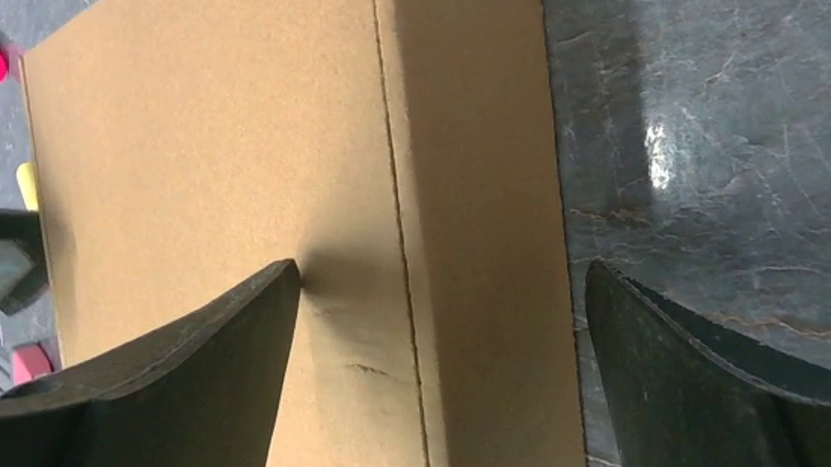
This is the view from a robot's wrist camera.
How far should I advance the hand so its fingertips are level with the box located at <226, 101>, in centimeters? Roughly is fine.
4 cm
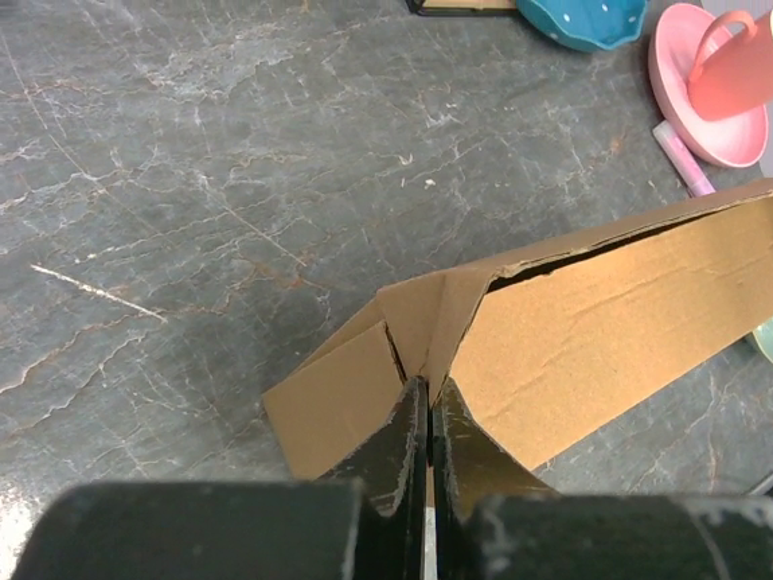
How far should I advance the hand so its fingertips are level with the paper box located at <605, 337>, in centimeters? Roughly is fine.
4 cm
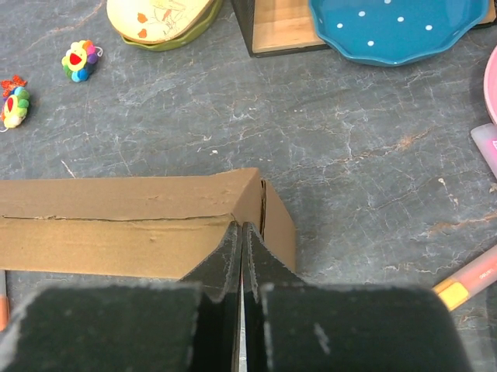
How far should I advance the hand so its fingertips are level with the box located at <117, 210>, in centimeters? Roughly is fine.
3 cm
